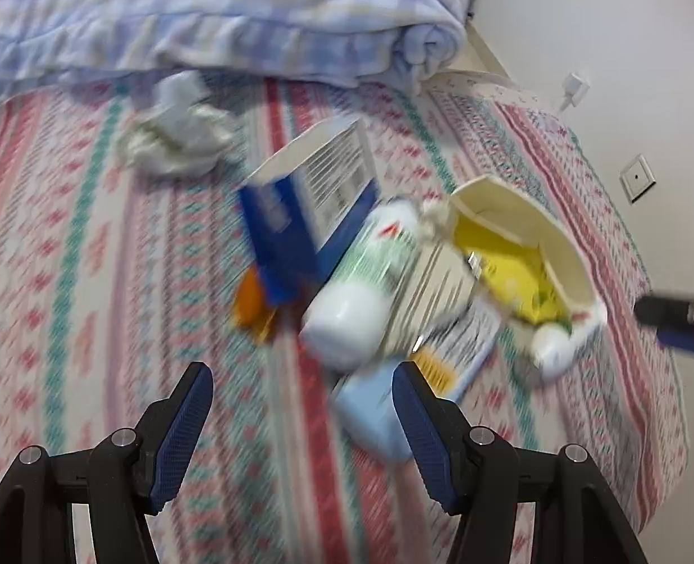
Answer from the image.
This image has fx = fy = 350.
Between the crumpled white wrapper at pixel (177,128) and the white bottle at pixel (360,294), the one more in the foreground is the white bottle.
The distance separating the folded checked quilt at pixel (214,19) and the patterned rug at pixel (90,260) is roughly 23.0 centimetres.
Of the patterned rug at pixel (90,260) and the folded checked quilt at pixel (214,19), the camera is closer to the patterned rug.
The estimated depth of the pale blue packet at pixel (371,412) from the camera is 15.8 centimetres.
Given the yellow-lined carton at pixel (523,249) and the spot at pixel (386,169), the farther one from the lens is the spot at pixel (386,169).
